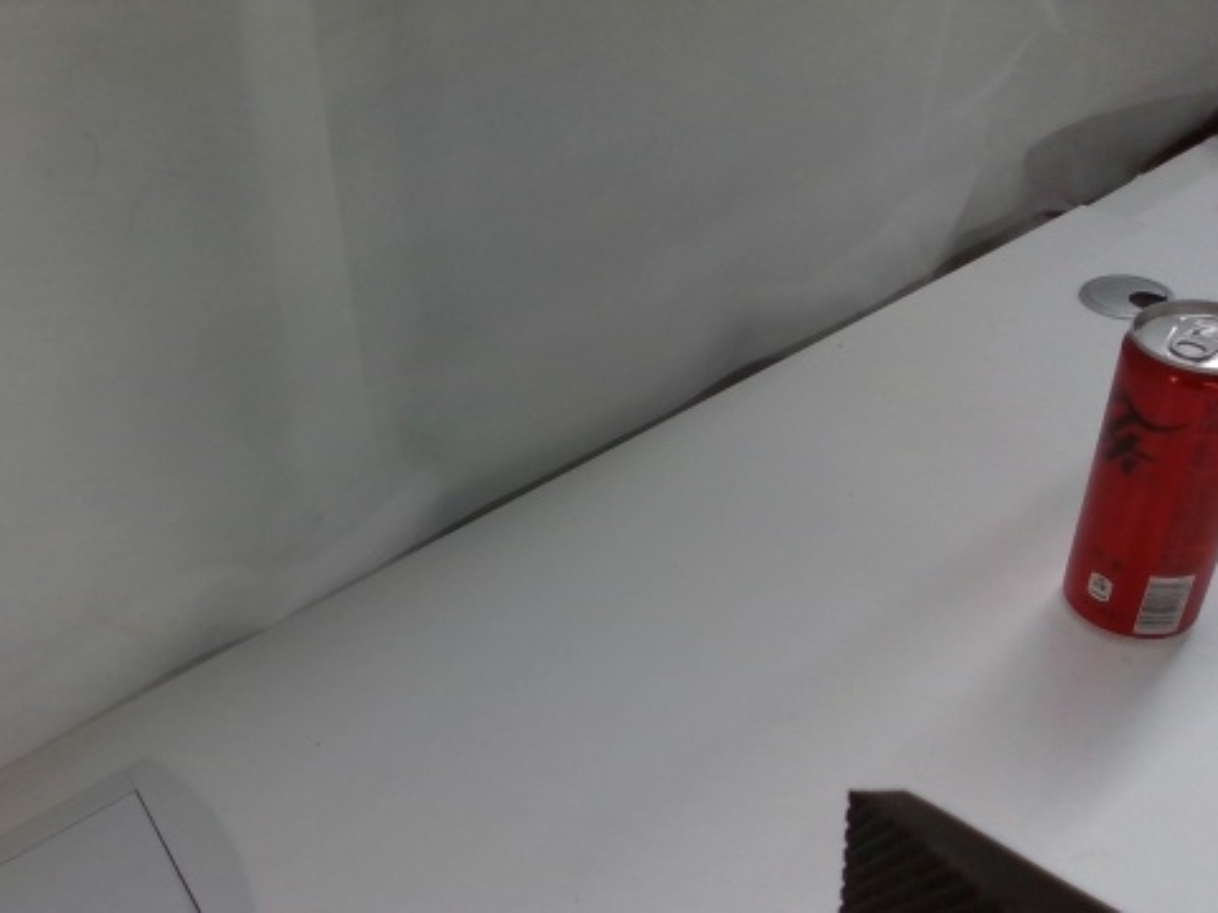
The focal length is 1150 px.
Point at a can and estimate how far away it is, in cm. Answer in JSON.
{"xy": [1165, 470], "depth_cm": 42.9}
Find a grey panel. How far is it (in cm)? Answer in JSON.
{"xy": [92, 861], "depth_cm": 48.7}
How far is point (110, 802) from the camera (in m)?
0.51
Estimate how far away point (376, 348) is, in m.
0.51
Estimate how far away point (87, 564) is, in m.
0.48
